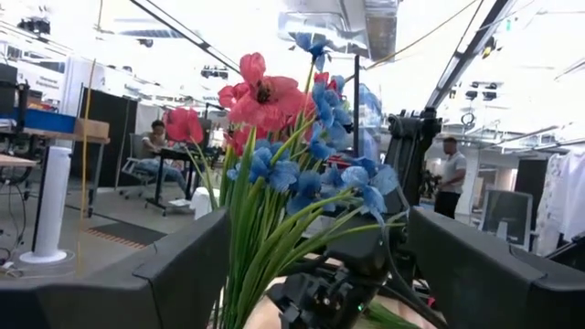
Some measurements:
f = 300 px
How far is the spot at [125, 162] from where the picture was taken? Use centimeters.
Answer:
Its depth is about 460 centimeters.
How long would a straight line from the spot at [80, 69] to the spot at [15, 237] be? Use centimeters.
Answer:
Close to 253 centimeters.
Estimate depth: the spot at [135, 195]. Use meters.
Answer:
The depth is 4.78 meters.
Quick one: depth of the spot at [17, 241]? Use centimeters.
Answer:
Somewhere near 251 centimeters.
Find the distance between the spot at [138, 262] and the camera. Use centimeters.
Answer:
Around 6 centimeters.
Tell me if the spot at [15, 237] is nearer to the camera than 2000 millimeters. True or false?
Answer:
false
